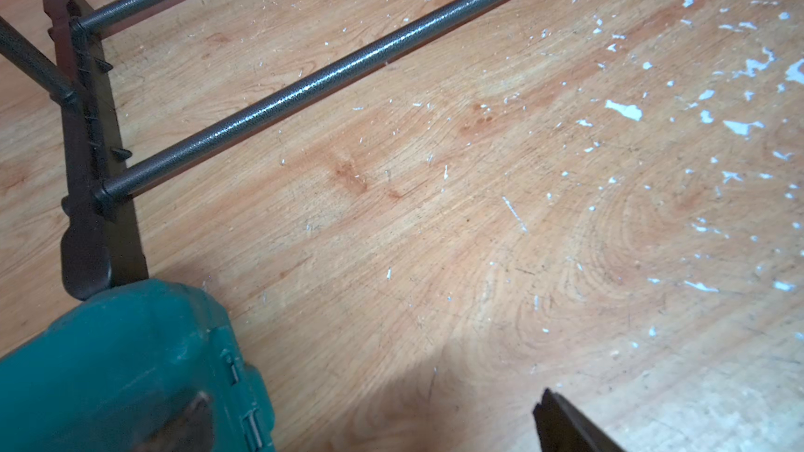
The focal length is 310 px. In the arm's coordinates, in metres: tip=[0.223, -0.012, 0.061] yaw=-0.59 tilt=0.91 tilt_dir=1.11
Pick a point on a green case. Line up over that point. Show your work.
Green case: pixel (79, 399)
Where the gripper would land: (381, 404)
Offset right in the picture ≈ -0.098 m
Offset up in the picture ≈ 0.002 m
Picture right, in the arm's axes = (cos(yaw), sin(yaw)) = (cos(-0.59), sin(-0.59)) = (0.831, -0.556)
Picture up, in the arm's axes = (-sin(yaw), cos(yaw)) = (0.556, 0.831)
Move = offset right · picture right + offset up · picture up = -0.098 · (0.831, -0.556) + 0.002 · (0.556, 0.831) = (-0.080, 0.056) m
Target = tip + move = (0.223, -0.012) + (-0.080, 0.056) = (0.143, 0.044) m
Length of the move = √((-0.080)² + 0.056²) = 0.098 m
Lined up before the move (within 0.02 m)? 0.098 ≥ 0.02, so no
